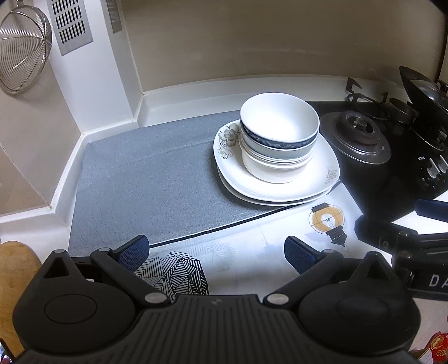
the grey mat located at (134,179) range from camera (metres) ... 0.374
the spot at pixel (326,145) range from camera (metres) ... 0.327
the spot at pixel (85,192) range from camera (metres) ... 0.353
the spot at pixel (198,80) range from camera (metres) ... 0.552
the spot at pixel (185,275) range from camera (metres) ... 0.244
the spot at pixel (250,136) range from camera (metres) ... 0.266
